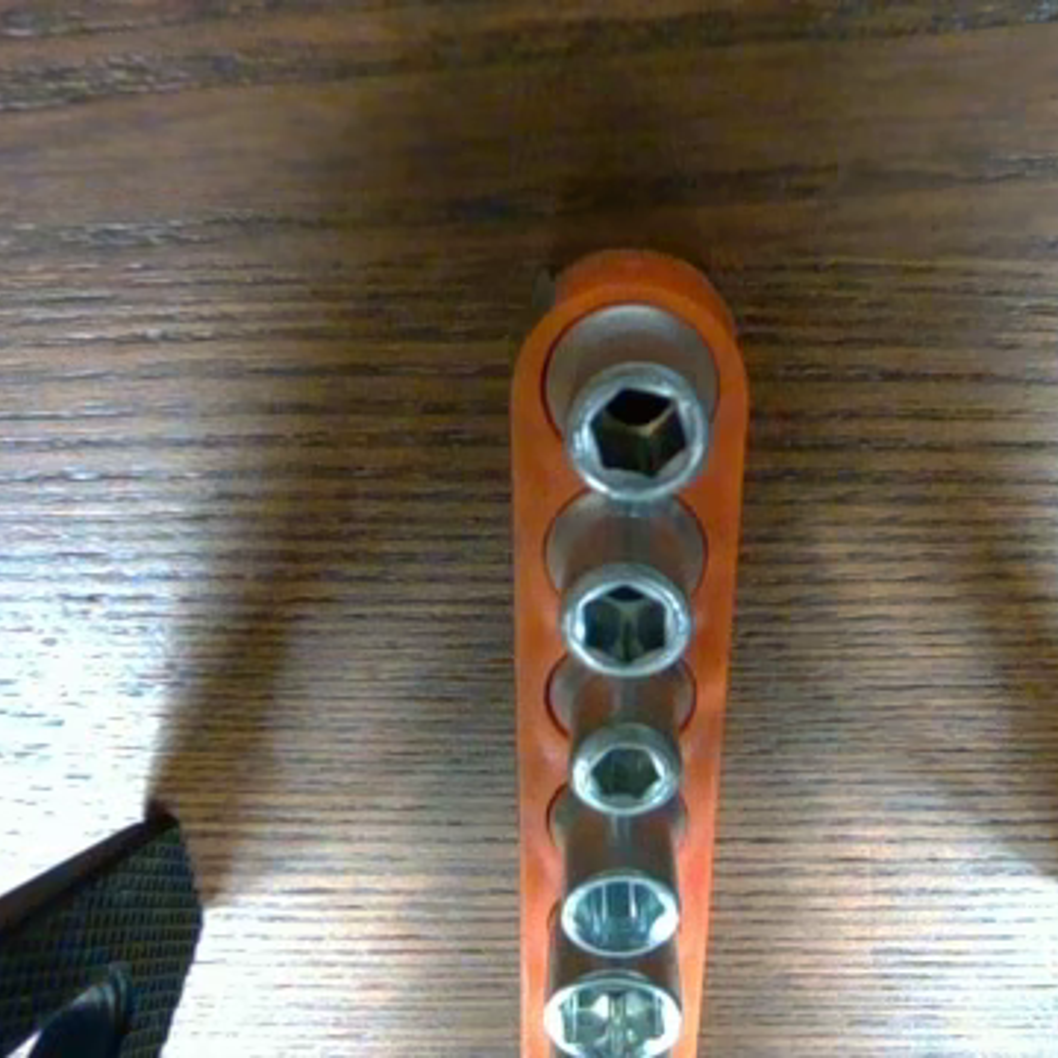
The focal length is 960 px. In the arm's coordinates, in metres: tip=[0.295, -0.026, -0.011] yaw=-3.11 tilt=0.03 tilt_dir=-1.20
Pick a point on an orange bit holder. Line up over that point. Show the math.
Orange bit holder: pixel (621, 277)
Spot straight below the gripper: (643, 868)
Error right in the image ≈ -0.002 m
Error up in the image ≈ 0.059 m
Image right, in the arm's axes = (cos(yaw), sin(yaw)) = (cos(-3.11), sin(-3.11)) = (-1.000, -0.032)
Image up, in the arm's axes = (-sin(yaw), cos(yaw)) = (0.032, -1.000)
Move = error right · image right + error up · image up = -0.002 · (-1.000, -0.032) + 0.059 · (0.032, -1.000) = (0.004, -0.059) m
New position = tip + move = (0.295, -0.026) + (0.004, -0.059) = (0.299, -0.085) m
Distance to move = √(0.004² + (-0.059)²) = 0.059 m
Lined up to begin with (within 0.02 m)? 0.059 ≥ 0.02, so no
